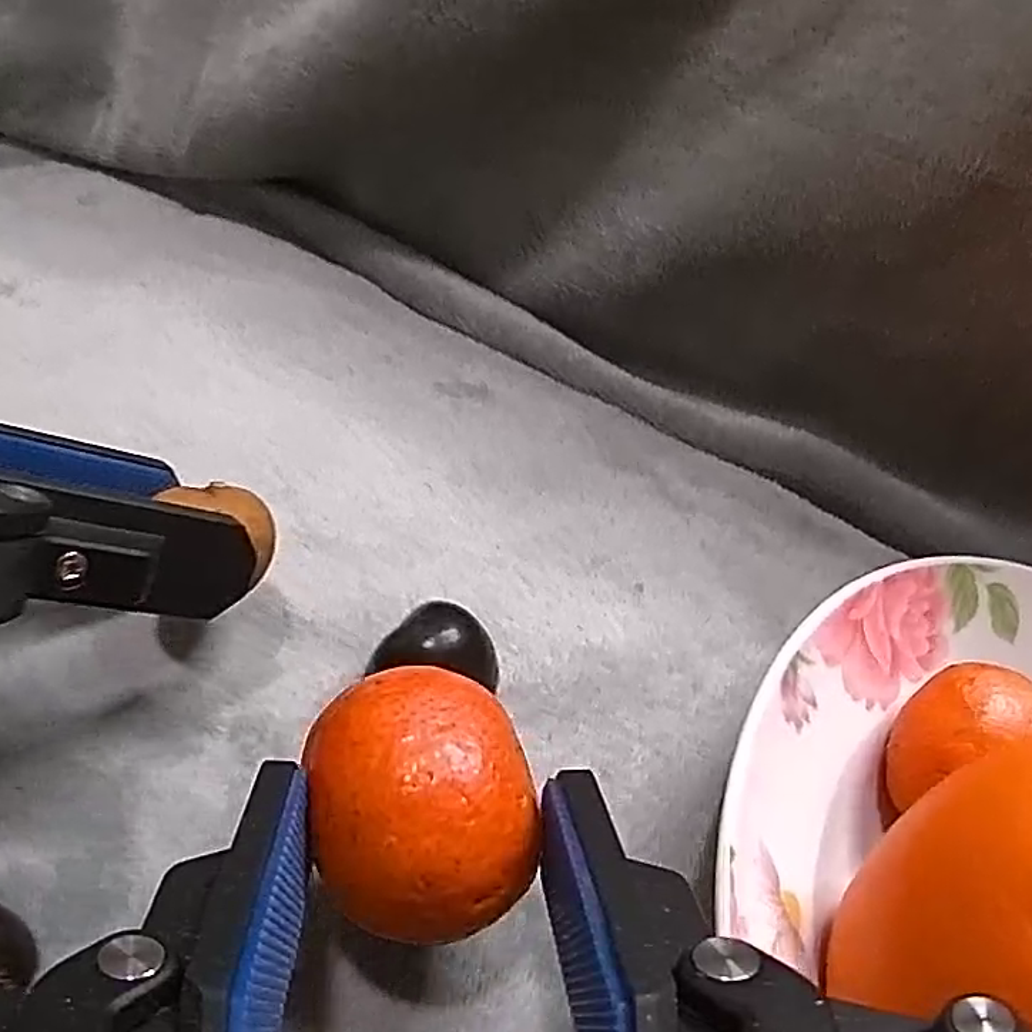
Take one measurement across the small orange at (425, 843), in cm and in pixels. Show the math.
Real span ≈ 3.9 cm
Endpoints: (402, 666), (439, 943)
Span in the image = sqrt((439 - 402)^2 + (943 - 666)^2) = 279 px
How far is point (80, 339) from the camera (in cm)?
25.0
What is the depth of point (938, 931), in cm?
9.5
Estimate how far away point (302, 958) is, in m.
0.138
